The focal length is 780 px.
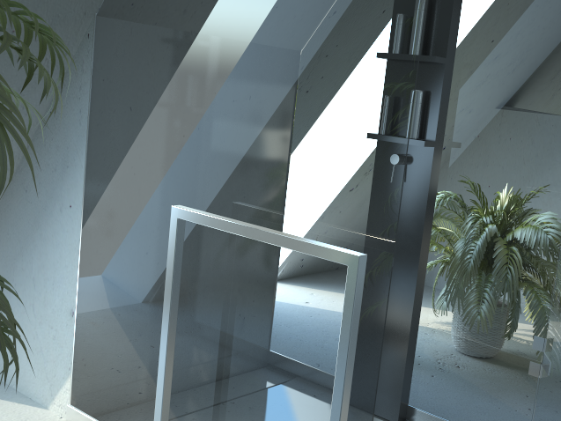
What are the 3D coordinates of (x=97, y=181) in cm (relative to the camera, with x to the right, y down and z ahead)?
(-59, -9, 254)

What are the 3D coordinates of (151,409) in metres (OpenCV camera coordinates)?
(-0.40, 0.61, 2.41)

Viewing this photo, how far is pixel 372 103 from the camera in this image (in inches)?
71.3

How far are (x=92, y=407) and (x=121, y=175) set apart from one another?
2.58 ft

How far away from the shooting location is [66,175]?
2.66 metres

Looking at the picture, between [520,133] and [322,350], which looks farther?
[520,133]

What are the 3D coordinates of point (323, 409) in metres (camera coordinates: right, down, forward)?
(0.11, 0.50, 1.95)

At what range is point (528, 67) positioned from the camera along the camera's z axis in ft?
8.50

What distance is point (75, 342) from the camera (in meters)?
2.67

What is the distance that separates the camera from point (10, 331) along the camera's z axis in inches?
44.0

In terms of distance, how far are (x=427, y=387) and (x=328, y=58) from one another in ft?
4.98

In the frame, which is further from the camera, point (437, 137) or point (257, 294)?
point (437, 137)

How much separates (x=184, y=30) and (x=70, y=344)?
1.15m

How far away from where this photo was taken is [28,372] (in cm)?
287

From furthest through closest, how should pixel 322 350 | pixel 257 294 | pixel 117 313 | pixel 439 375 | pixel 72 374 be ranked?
pixel 439 375 → pixel 72 374 → pixel 117 313 → pixel 257 294 → pixel 322 350

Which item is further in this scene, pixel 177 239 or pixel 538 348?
pixel 538 348

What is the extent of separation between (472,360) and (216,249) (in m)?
1.14

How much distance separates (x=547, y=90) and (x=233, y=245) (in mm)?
1199

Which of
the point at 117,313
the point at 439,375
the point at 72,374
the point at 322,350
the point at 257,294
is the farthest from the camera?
the point at 439,375

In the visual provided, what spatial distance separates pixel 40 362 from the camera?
9.24 feet

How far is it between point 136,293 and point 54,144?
0.64 metres

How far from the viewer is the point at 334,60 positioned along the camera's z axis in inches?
74.0

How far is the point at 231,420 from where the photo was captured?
85.8 inches
